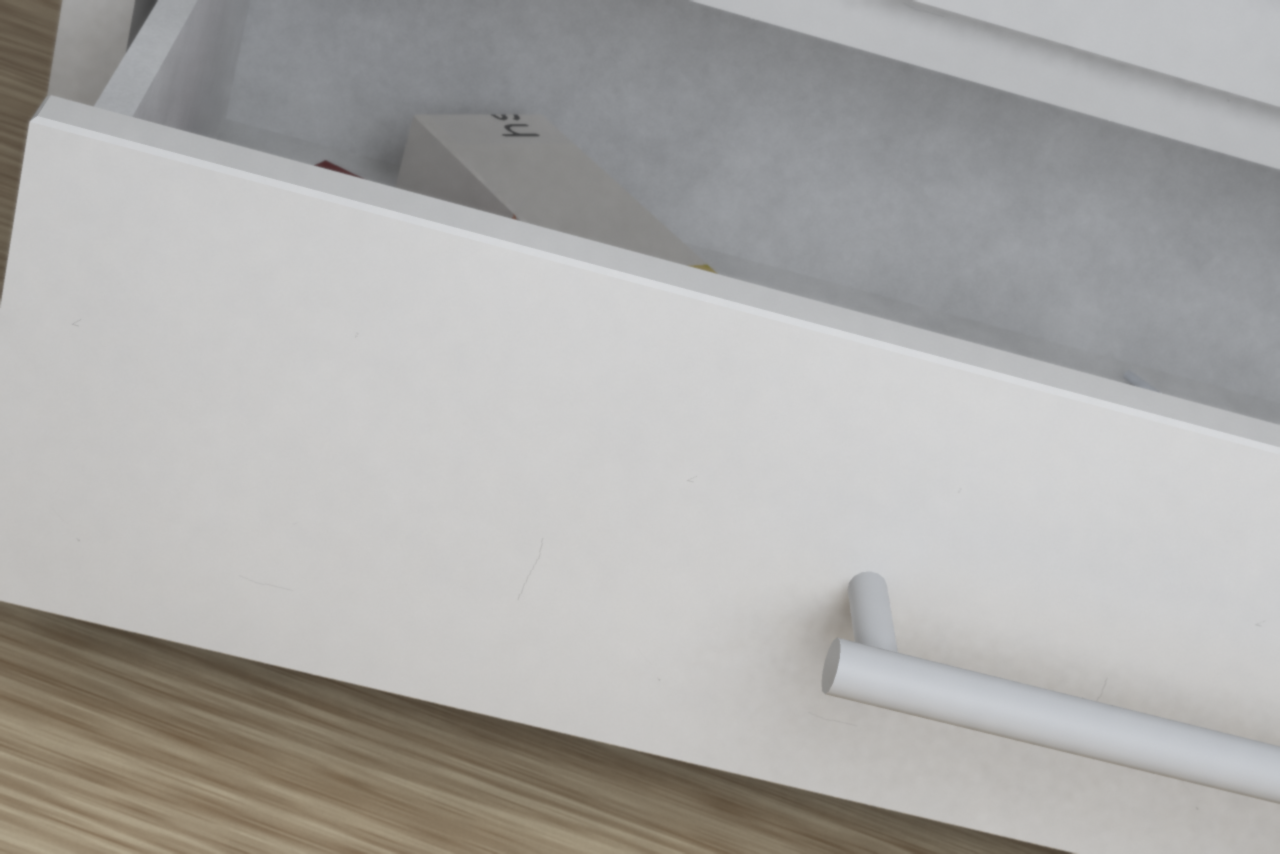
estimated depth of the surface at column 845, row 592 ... 430 millimeters
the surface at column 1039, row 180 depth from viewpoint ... 660 millimeters
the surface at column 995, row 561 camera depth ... 426 millimeters
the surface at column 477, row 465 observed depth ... 415 millimeters
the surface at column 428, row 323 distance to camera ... 399 millimeters
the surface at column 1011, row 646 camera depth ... 437 millimeters
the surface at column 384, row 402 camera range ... 408 millimeters
